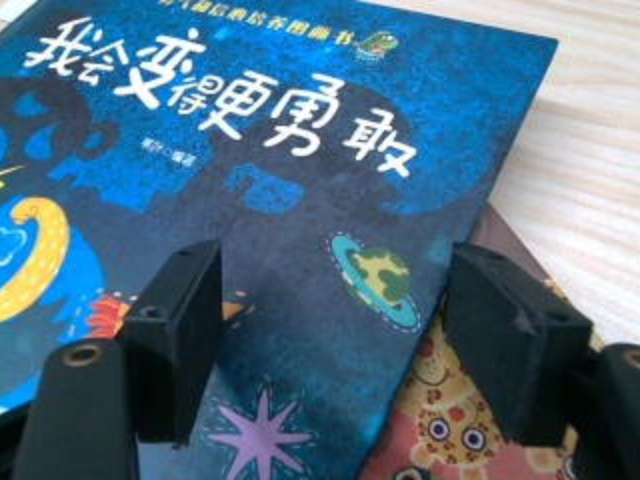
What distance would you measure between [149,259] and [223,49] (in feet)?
0.309

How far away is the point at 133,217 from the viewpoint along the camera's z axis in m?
0.113

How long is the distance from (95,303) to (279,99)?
0.082m

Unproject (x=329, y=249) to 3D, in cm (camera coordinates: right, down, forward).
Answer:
(0.2, 0.2, 9.9)

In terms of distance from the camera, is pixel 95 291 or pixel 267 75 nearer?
pixel 95 291

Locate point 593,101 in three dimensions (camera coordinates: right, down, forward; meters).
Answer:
(0.104, -0.053, 0.172)

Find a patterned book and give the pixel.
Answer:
(451,421)

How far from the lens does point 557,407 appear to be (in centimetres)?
6.8

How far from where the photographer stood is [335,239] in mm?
101

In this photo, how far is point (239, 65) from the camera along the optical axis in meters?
0.152

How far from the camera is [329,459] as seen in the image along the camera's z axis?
0.256ft

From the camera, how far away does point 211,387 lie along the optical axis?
0.085 metres

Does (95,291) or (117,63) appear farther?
(117,63)

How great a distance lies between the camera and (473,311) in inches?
3.27

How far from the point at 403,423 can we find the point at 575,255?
0.282 ft

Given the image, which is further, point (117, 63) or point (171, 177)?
point (117, 63)

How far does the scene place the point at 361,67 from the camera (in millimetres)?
141

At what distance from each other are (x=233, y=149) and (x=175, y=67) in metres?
0.056
